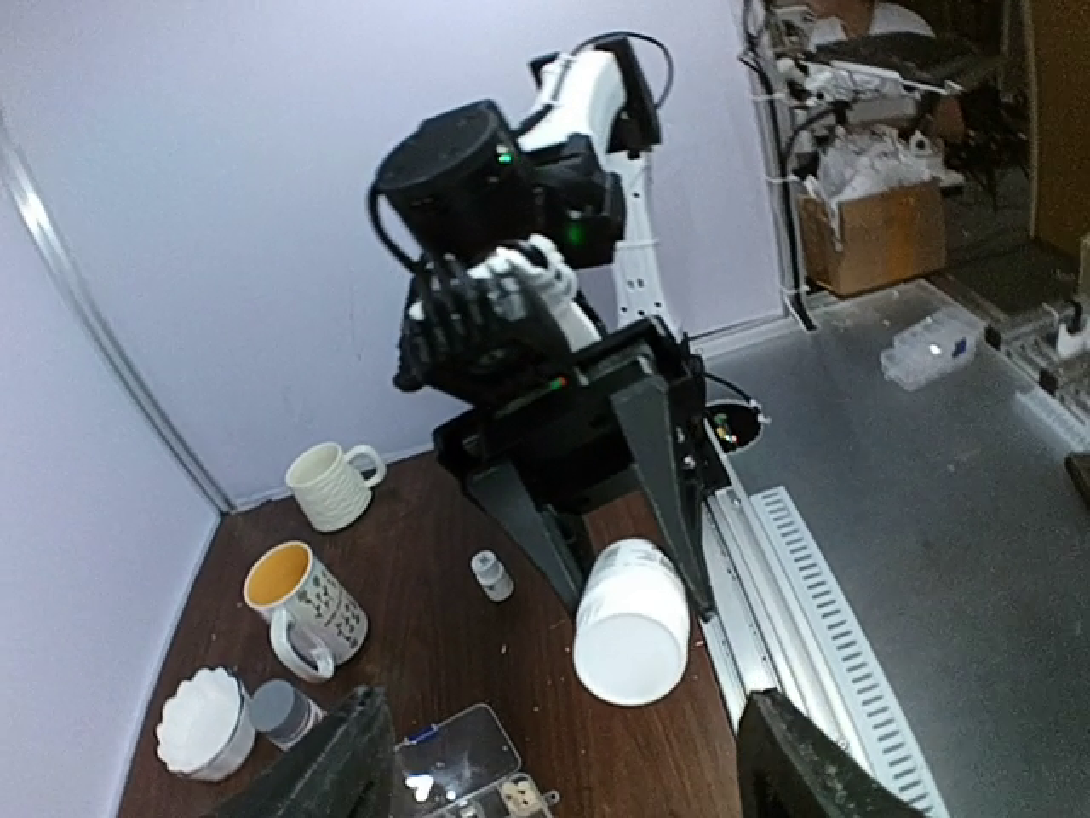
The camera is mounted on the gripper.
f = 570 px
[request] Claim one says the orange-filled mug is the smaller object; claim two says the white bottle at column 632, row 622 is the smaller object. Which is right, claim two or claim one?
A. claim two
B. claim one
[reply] A. claim two
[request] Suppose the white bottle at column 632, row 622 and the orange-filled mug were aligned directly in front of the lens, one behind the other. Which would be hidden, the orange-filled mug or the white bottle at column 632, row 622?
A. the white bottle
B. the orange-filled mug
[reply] B. the orange-filled mug
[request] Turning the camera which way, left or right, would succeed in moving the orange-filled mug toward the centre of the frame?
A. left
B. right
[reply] A. left
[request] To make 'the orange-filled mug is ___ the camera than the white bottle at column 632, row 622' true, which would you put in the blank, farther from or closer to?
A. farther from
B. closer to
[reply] A. farther from
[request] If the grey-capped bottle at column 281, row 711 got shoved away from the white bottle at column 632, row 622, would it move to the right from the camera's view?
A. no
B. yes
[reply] A. no
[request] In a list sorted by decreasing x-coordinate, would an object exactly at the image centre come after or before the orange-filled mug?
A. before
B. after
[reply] A. before
